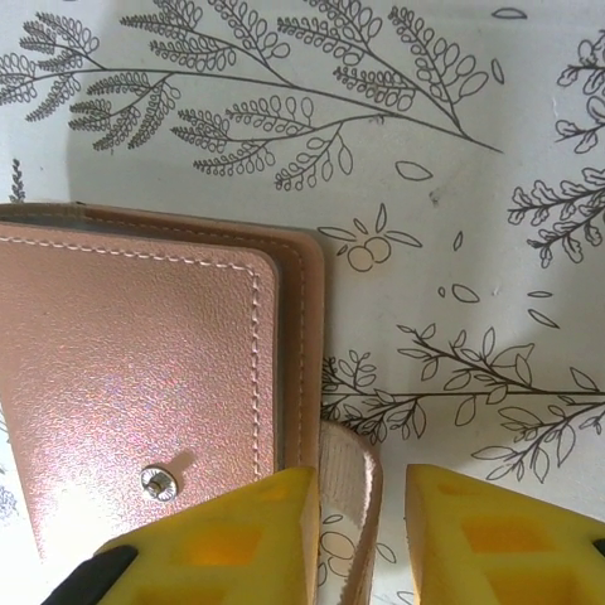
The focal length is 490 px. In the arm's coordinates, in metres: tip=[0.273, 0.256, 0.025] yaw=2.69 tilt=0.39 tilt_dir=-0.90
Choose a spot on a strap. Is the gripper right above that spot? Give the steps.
Strap: pixel (351, 478)
Where the gripper would land: (381, 455)
Error right in the picture ≈ -0.007 m
Error up in the picture ≈ -0.008 m
Picture right, in the arm's axes = (cos(yaw), sin(yaw)) = (cos(2.69), sin(2.69)) = (-0.900, 0.436)
Picture up, in the arm's axes = (-sin(yaw), cos(yaw)) = (-0.436, -0.900)
Move = error right × picture right + error up × picture up = -0.007 × (-0.900, 0.436) + (-0.008) × (-0.436, -0.900) = (0.010, 0.004) m
Goal = tip + move = (0.273, 0.256) + (0.010, 0.004) = (0.283, 0.260) m
Distance to move = √(0.010² + 0.004²) = 0.011 m
Lined up (within 0.02 m)? 0.011 < 0.02, so yes
